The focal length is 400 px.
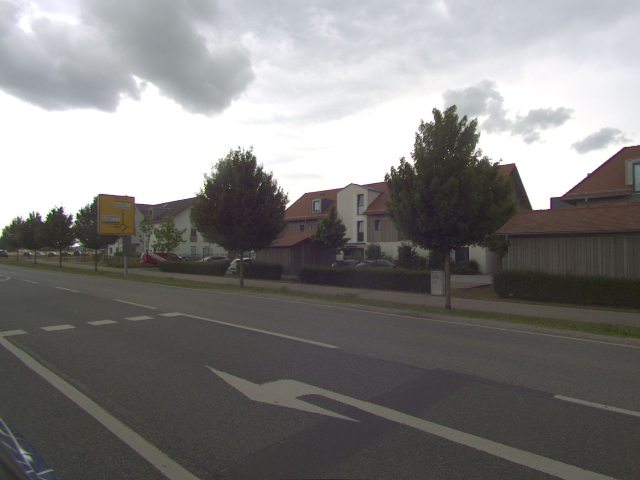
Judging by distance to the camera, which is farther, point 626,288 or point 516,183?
point 626,288

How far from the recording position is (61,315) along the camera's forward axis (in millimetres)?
9243

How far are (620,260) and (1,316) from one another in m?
20.1

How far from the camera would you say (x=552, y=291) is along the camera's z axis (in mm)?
16275

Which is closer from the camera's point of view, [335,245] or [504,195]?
[504,195]

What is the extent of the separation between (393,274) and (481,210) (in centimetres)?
1013

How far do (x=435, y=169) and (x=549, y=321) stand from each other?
18.9ft

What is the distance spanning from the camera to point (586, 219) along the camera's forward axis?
56.6ft

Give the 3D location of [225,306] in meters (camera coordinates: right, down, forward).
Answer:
(-2.62, 1.80, 11.16)

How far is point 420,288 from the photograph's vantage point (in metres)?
20.6

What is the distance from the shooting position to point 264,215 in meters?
20.3

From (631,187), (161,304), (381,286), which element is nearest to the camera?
(161,304)

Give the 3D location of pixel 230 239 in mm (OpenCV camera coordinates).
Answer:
(-4588, -19, 20589)

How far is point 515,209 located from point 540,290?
5352 mm

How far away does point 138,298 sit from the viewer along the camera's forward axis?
12910 millimetres

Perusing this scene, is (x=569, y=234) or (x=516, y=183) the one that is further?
(x=569, y=234)

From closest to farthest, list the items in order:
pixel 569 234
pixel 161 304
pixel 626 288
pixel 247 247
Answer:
pixel 161 304 → pixel 626 288 → pixel 569 234 → pixel 247 247

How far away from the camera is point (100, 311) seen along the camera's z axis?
9.85 m

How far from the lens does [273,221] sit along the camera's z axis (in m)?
20.5

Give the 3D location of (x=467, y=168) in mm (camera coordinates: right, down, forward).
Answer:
(4477, -2116, 11994)

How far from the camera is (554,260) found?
17143 mm

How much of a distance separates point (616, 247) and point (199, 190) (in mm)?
18639

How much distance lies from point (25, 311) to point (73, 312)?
1304 mm
